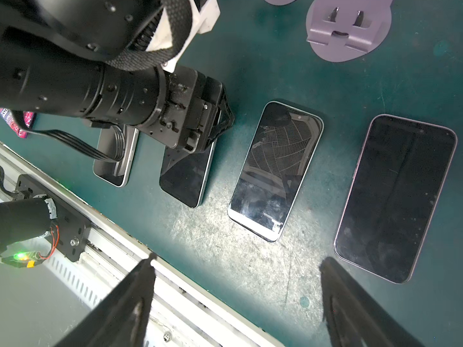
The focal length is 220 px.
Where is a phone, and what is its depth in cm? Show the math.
Location: (408, 148)
Endpoints: (367, 270), (417, 121)
Size in the image = √((417 − 367)² + (270 − 121)²) = 157 px
True size ≈ 14.7 cm
Depth = focal length × true size / size in the image = 220 × 14.7 / 157 = 20.6 cm
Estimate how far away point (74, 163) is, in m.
0.381
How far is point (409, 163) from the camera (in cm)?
21.1
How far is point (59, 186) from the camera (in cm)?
39.1
